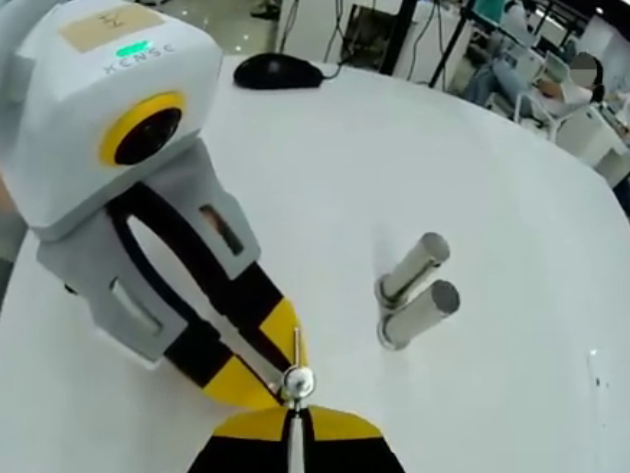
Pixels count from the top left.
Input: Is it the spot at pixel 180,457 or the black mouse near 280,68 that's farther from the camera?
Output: The black mouse near 280,68.
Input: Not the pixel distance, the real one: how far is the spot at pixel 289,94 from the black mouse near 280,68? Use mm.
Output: 35mm.
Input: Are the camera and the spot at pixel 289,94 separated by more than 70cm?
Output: No.
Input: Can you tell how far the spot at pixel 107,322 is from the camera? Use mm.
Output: 88mm.
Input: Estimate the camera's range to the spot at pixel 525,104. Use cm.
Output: 152.7cm.
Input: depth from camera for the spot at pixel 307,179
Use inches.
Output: 10.2in.
